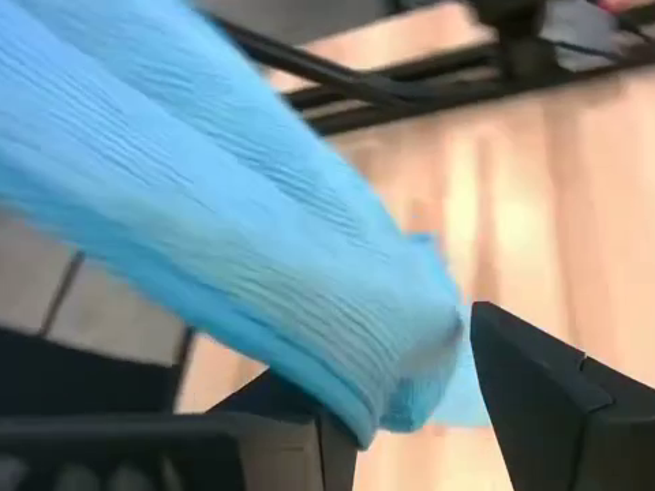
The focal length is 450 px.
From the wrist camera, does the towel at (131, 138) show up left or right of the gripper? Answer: left
